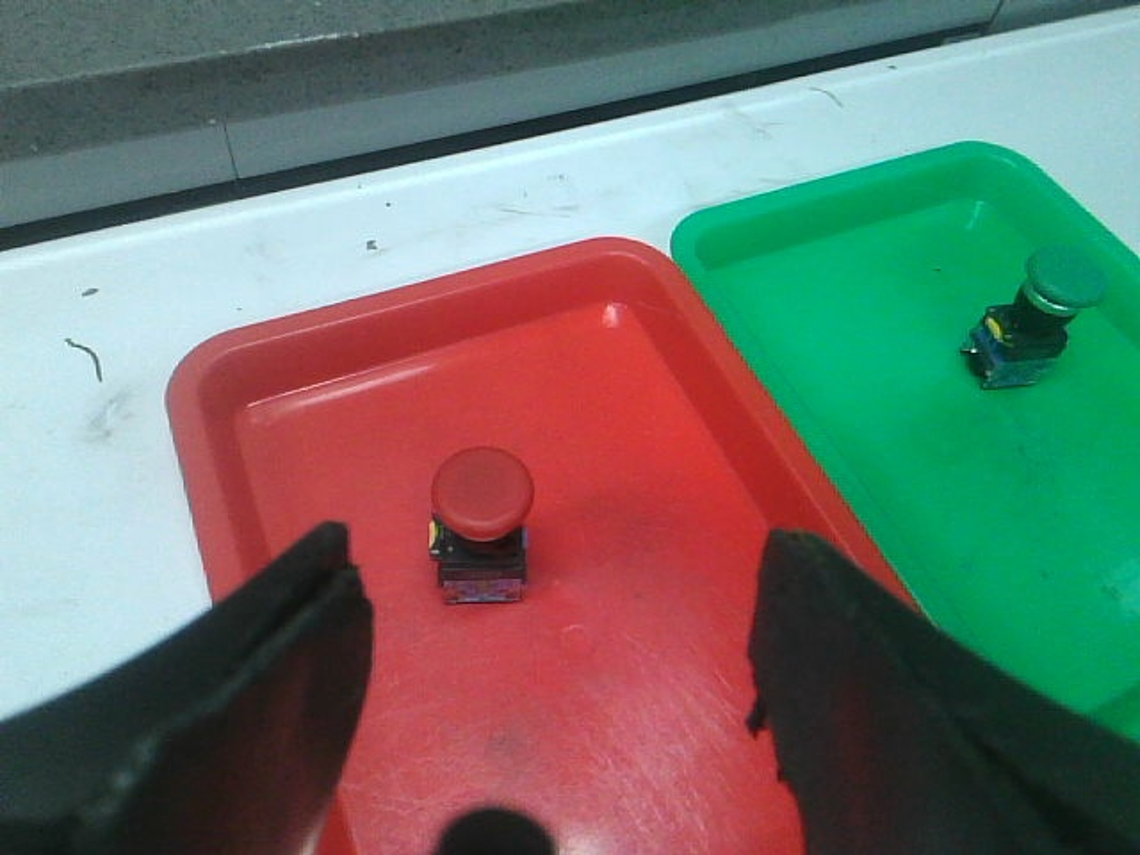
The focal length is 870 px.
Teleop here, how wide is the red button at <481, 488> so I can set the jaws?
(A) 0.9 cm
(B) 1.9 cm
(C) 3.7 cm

(C)

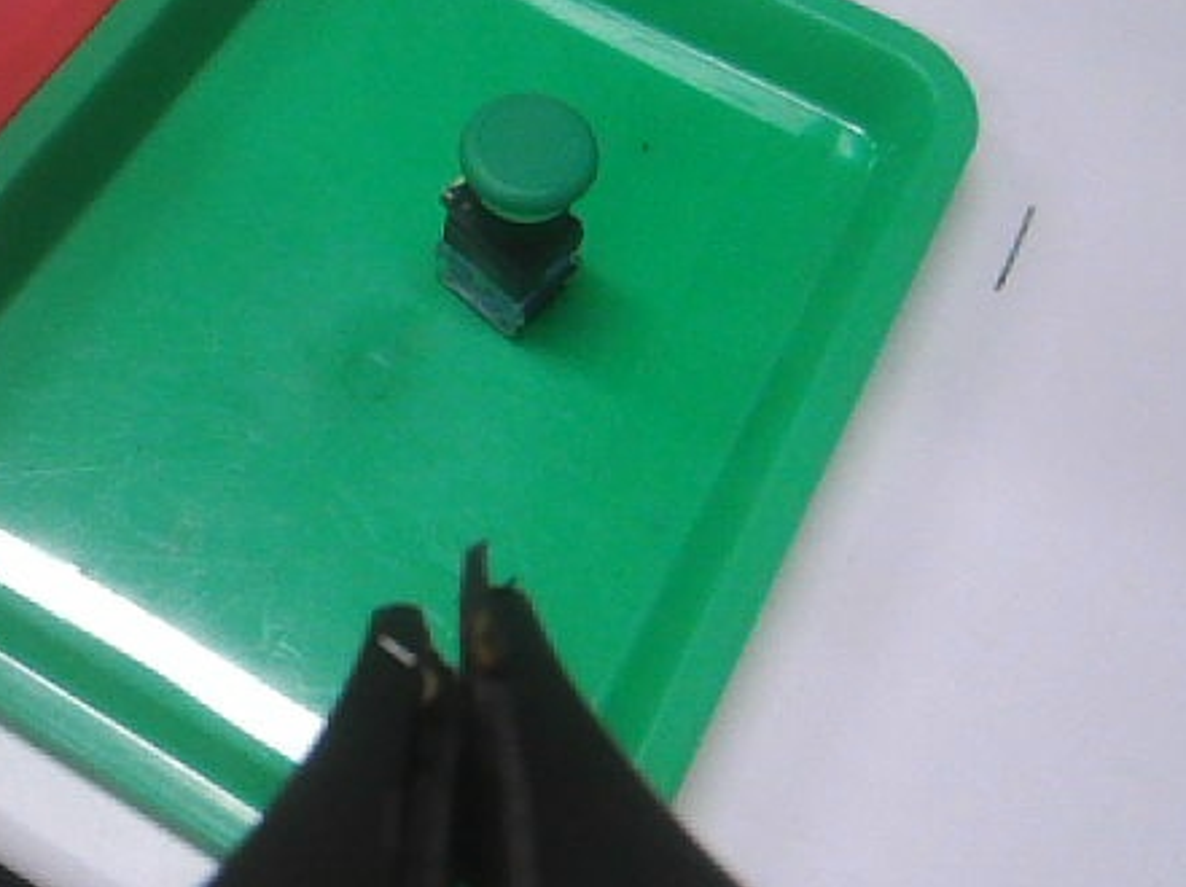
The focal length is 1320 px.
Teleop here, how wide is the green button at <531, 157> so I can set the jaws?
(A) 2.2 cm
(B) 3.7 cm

(B)

